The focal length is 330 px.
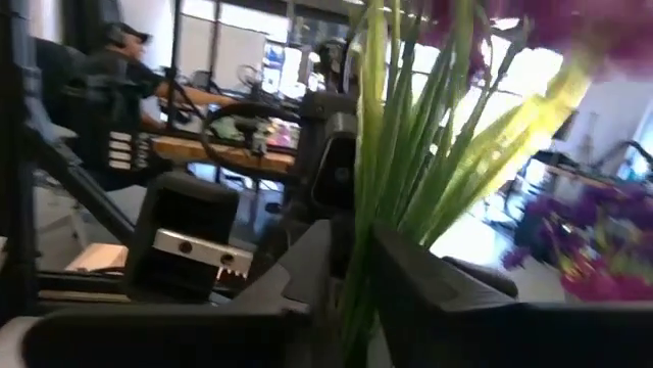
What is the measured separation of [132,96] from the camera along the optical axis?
4.635 ft

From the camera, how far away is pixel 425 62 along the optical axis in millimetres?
114

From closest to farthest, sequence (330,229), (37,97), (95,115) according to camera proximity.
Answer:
(330,229), (37,97), (95,115)

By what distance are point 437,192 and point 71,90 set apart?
1.626 metres

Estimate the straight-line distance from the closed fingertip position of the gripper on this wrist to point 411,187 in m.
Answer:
0.026

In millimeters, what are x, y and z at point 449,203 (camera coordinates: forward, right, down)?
(114, 43, 8)

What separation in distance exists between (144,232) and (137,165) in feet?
4.818

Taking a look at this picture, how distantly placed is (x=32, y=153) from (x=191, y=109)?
1235 millimetres

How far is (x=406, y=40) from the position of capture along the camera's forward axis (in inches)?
4.43

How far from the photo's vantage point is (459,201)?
11.5 cm

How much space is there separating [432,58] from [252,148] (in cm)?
136.4

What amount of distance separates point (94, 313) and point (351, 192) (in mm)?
148

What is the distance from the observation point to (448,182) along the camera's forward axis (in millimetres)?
115

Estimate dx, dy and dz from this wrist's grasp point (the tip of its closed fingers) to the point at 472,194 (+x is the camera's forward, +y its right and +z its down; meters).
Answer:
(0.007, 0.042, -0.014)

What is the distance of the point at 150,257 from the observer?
15.3 centimetres

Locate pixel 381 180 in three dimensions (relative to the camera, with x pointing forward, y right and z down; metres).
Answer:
(0.112, 0.019, 0.000)

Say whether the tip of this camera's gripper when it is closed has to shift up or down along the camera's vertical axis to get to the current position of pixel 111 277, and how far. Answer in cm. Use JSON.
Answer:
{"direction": "down", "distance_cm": 11.8}

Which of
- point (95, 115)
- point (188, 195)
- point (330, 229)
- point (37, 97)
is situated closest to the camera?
point (330, 229)

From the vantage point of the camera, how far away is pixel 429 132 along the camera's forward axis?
11.4 cm

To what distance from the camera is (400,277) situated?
0.251ft

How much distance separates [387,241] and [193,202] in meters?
0.103

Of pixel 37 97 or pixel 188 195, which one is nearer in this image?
pixel 188 195

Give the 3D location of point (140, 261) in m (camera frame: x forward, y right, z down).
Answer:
(0.152, -0.085, 0.037)

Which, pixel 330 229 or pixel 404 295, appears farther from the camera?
pixel 330 229

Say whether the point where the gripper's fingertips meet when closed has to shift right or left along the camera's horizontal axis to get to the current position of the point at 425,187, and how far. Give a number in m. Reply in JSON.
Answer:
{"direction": "right", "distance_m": 0.025}

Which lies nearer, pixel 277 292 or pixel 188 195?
pixel 277 292

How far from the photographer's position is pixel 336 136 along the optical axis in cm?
16.9
